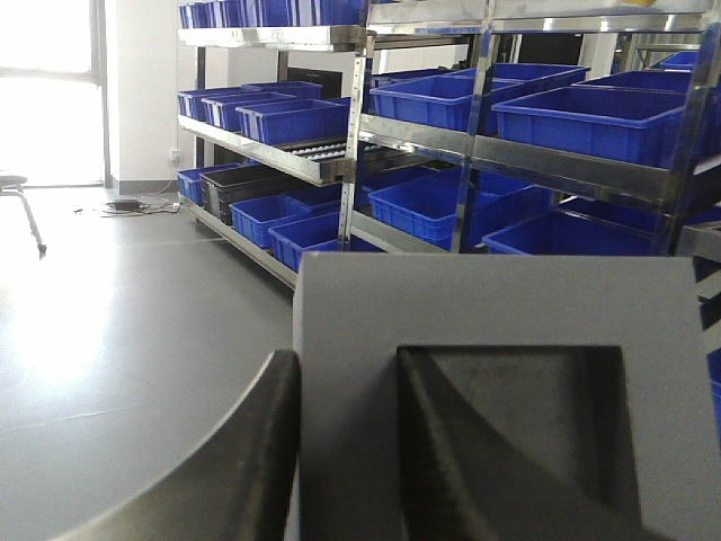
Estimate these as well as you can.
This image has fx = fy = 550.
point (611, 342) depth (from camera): 0.4ft
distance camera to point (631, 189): 4.4ft
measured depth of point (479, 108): 5.6ft
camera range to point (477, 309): 0.4ft
